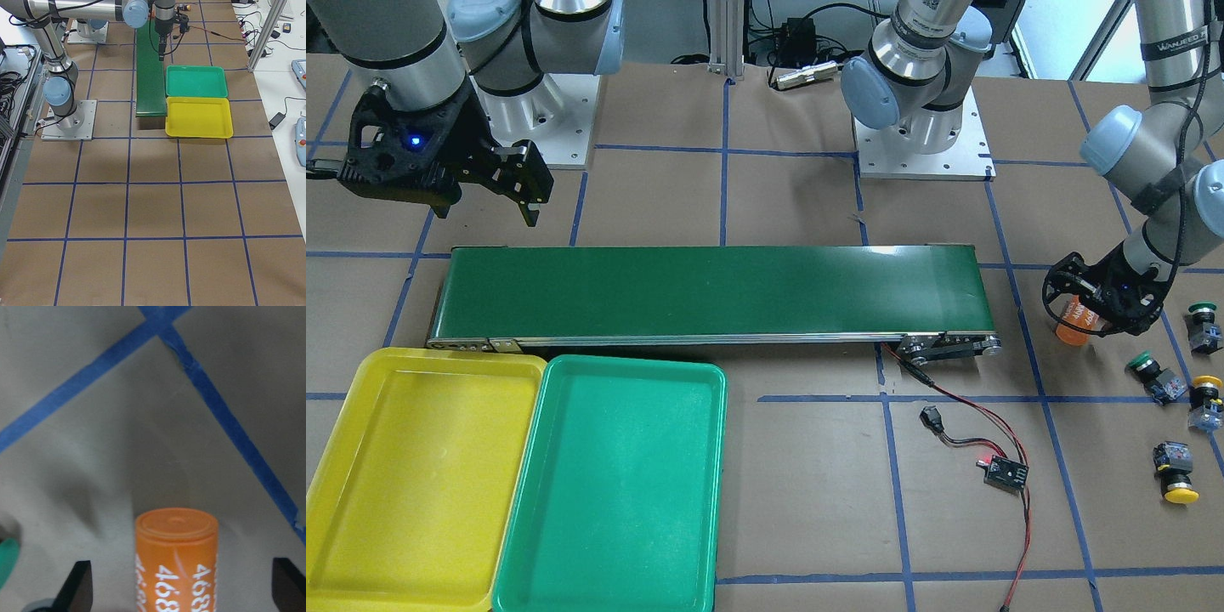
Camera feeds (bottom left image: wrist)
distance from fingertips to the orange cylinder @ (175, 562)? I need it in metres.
0.009 m
